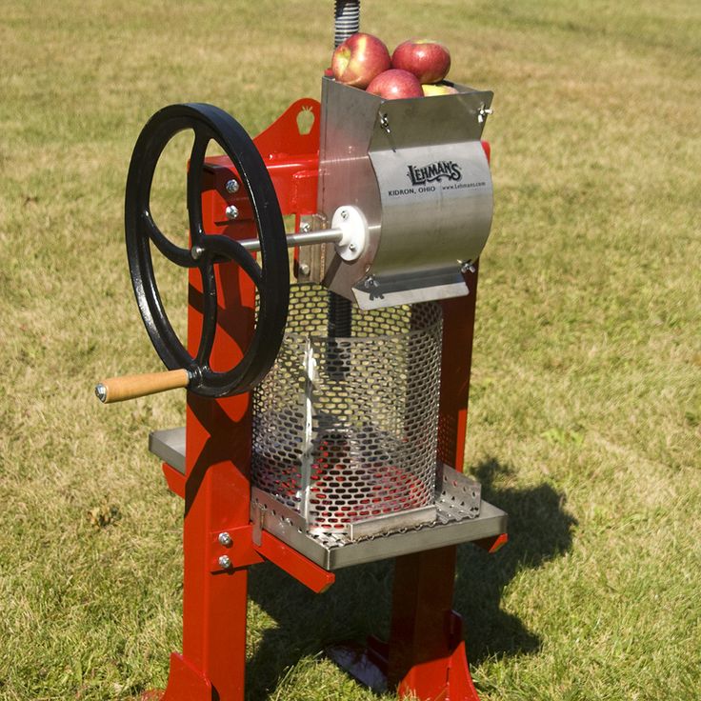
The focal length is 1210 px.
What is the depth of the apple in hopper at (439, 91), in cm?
274.2
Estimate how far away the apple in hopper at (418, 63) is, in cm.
272.3
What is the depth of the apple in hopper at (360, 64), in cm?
267.8
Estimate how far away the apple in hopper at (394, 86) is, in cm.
260.2
